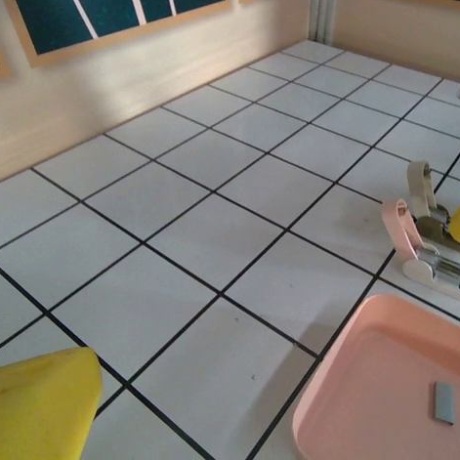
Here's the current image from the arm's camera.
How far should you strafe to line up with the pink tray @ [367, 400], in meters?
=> Right 0.058 m.
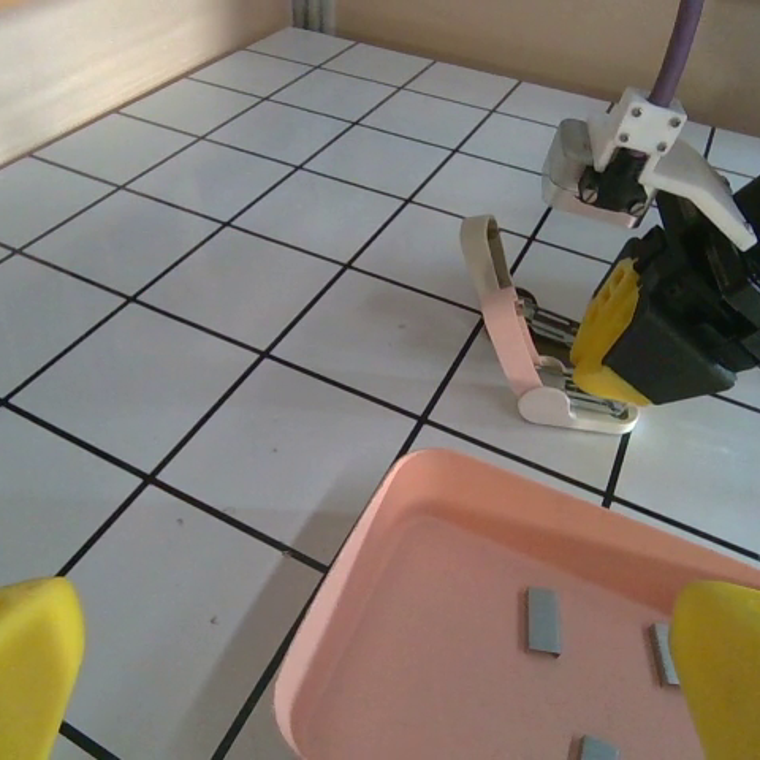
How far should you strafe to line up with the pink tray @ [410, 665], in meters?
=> Right 0.015 m.
